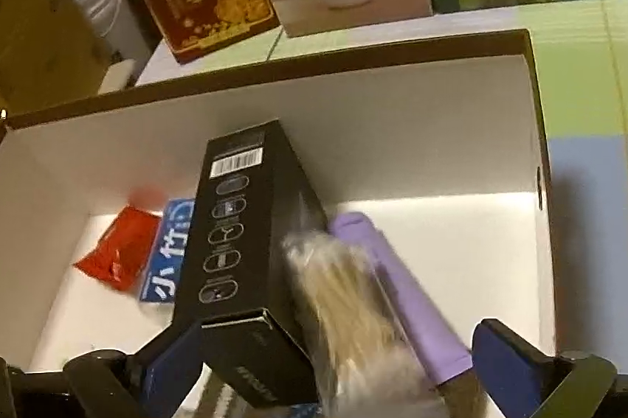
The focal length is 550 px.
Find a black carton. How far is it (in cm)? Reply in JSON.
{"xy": [255, 195], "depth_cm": 25.7}
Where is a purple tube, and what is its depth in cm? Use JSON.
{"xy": [443, 355], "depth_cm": 24.8}
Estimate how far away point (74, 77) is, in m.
1.16
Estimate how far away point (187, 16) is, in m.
0.48
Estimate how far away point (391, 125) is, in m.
0.29
